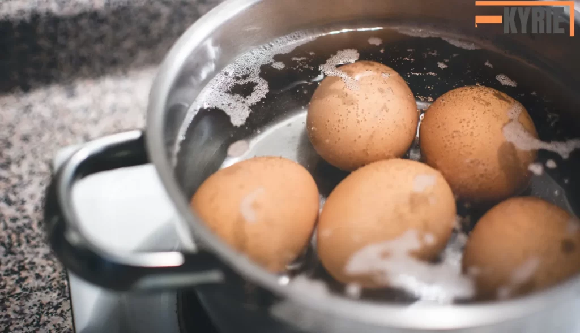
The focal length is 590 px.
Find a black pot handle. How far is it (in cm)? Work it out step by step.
Pixel: (99, 257)
Opposite edges: (62, 167), (166, 288)
Size in the image = √((166 - 62)² + (288 - 167)²) = 160 px
Real size ≈ 5.2 cm
Depth = focal length · real size / size in the image = 590 · 5.2 / 160 = 19.2 cm
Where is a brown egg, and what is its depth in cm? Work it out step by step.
Pixel: (384, 214)
Opposite edges: (318, 245), (448, 185)
Size in the image = √((448 - 318)² + (245 - 185)²) = 143 px
Real size ≈ 5.6 cm
Depth = focal length · real size / size in the image = 590 · 5.6 / 143 = 23.1 cm
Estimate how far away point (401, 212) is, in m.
0.23
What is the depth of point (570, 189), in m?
0.28
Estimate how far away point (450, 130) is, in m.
0.26
